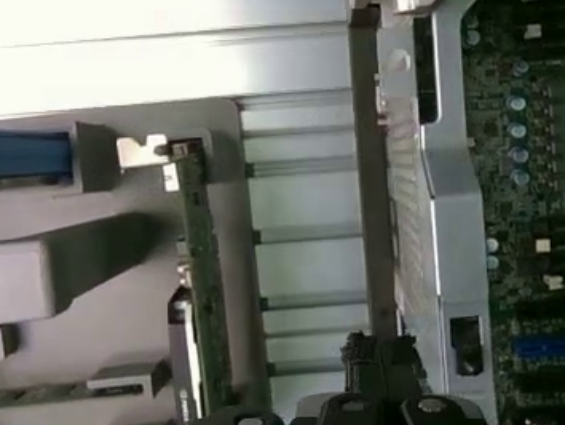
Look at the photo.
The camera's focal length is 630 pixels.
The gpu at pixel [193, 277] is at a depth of 30.2 centimetres.
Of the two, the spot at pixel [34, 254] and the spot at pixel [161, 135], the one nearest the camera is the spot at pixel [34, 254].
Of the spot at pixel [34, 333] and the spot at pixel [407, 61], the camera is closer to the spot at pixel [407, 61].
